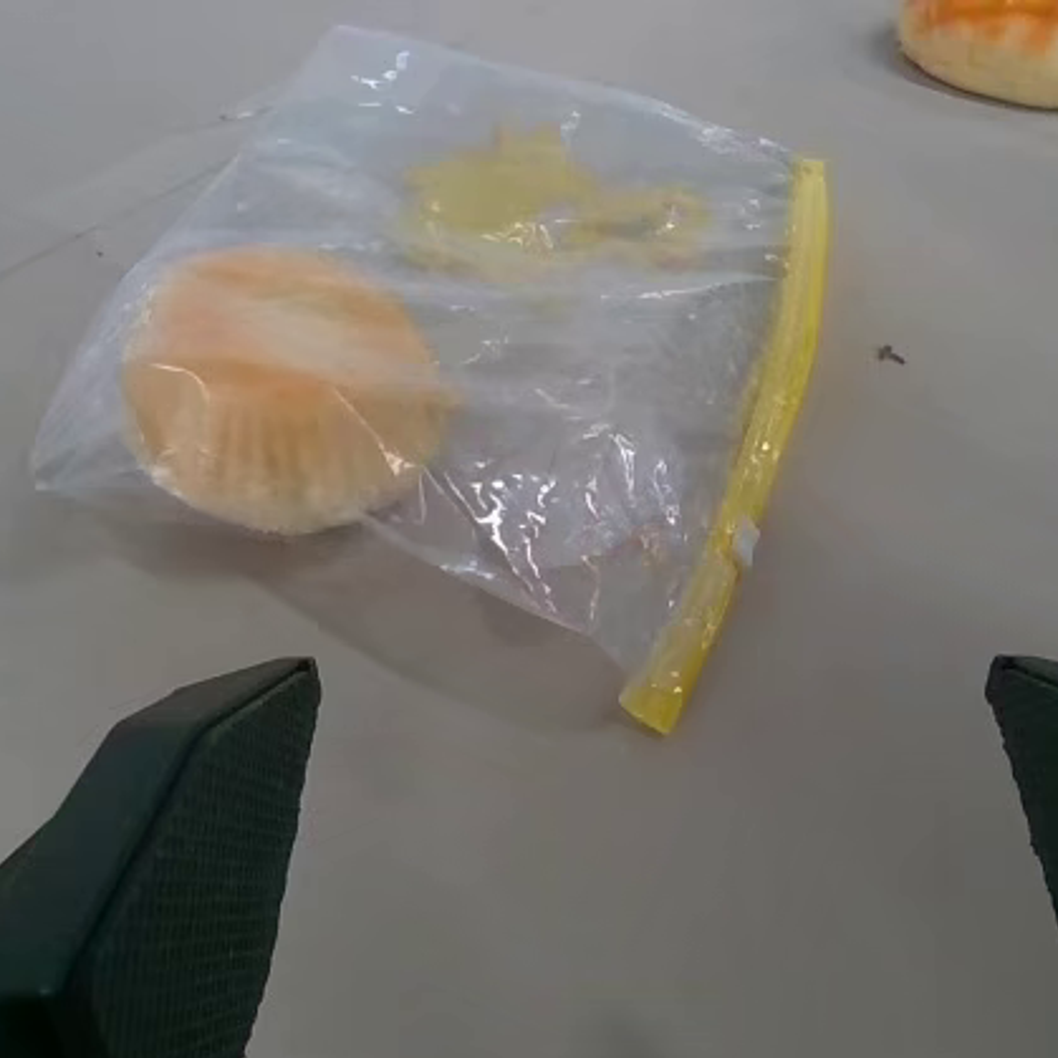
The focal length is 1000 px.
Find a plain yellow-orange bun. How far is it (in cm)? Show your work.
Location: (284, 390)
Opposite edges: (140, 321), (425, 463)
Span in the image = √((425 - 140)² + (463 - 321)²) = 318 px
Real span ≈ 5.8 cm
Distance = focal length · real span / span in the image = 1000 · 5.8 / 318 = 18.2 cm
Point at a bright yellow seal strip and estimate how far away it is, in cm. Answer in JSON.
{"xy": [657, 693], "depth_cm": 16.9}
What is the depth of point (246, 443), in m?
0.18
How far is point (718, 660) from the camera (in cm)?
17.9
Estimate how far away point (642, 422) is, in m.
0.20
